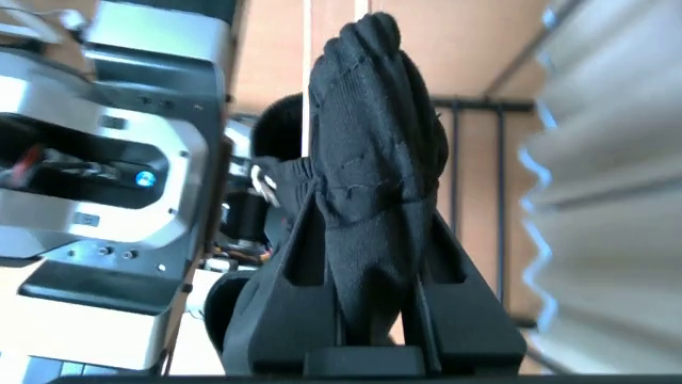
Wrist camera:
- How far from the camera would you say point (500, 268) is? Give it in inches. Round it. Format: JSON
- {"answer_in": 47}
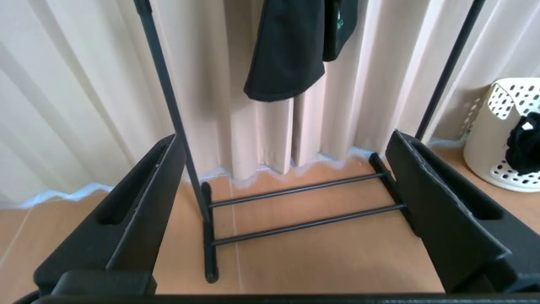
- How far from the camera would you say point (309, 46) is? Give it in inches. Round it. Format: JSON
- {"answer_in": 19}
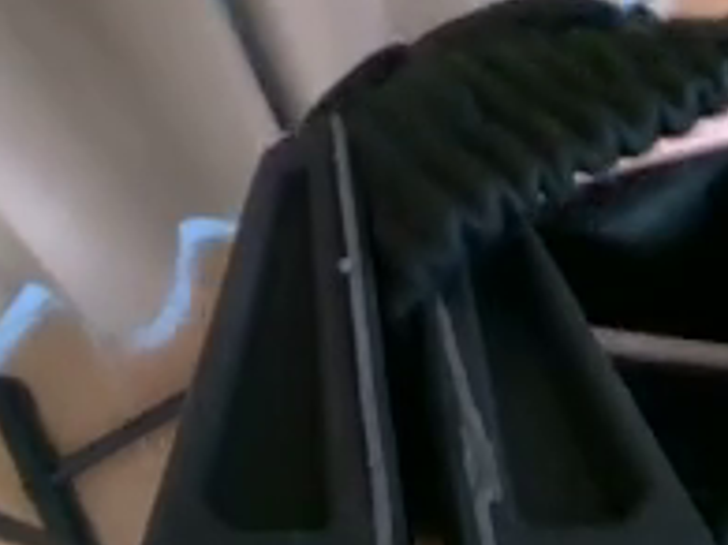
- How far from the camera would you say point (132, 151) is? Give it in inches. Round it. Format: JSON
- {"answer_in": 44}
